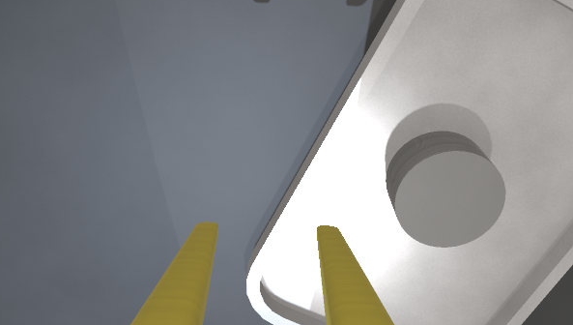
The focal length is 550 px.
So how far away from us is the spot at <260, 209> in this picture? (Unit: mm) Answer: It's 287mm away.
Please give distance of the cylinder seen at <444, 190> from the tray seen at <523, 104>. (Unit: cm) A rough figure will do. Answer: Around 6cm, point to point.
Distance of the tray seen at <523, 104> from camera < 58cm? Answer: Yes.
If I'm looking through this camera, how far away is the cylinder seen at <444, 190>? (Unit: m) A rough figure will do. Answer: 0.25m or so.
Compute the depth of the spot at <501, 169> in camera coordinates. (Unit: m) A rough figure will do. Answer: The spot at <501, 169> sits about 0.27m away.
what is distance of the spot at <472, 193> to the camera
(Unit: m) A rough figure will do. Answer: I'd say 0.25m.
